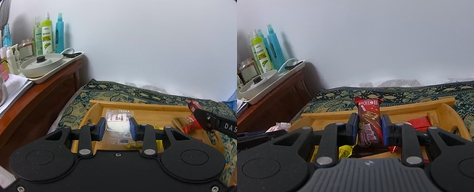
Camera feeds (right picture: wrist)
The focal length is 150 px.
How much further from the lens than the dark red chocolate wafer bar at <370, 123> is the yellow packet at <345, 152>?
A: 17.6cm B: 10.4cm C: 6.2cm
B
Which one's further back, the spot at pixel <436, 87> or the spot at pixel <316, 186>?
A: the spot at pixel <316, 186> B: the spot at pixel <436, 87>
B
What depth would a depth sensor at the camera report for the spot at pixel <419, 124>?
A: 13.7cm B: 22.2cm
B
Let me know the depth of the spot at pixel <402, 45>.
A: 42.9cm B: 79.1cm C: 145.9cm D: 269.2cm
A
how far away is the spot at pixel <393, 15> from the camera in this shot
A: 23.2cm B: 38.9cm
B
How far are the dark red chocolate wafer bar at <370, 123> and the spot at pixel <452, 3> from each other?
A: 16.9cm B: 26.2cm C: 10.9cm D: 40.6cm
D
